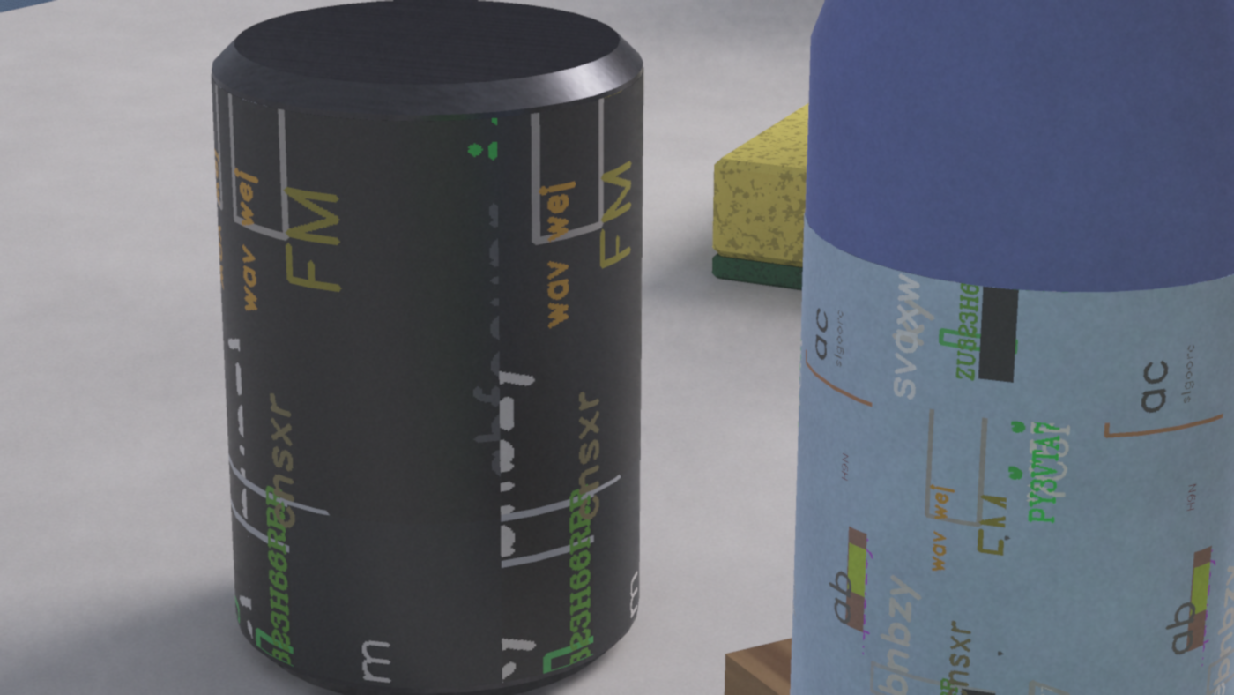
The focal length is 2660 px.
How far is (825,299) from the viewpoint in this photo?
33.1 centimetres

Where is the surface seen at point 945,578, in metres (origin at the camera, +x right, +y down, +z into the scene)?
(0.040, 0.028, 0.326)

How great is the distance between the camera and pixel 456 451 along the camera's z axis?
0.442 m

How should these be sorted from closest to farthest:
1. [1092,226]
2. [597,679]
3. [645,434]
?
[1092,226]
[597,679]
[645,434]

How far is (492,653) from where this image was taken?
456 millimetres

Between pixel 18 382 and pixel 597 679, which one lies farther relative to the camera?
pixel 18 382

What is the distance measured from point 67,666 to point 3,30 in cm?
53.2

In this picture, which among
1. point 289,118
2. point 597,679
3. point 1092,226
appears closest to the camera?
point 1092,226

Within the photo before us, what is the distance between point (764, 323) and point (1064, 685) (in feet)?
1.095

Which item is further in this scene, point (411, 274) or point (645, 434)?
point (645, 434)

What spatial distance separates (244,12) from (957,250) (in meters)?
0.713

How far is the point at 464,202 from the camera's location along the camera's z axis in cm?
42.9

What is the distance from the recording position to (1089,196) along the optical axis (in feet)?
1.005

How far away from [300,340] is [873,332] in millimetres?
145

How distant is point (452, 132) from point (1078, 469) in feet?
0.469

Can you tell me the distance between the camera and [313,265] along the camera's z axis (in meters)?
0.436

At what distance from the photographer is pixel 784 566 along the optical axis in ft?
1.699

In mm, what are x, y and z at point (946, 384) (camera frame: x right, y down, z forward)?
(39, 4, 318)

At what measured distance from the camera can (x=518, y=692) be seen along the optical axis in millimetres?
465

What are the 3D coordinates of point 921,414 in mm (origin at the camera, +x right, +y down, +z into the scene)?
(37, 8, 321)

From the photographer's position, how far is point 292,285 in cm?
43.9

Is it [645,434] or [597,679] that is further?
[645,434]

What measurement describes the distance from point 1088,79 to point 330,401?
0.177 metres
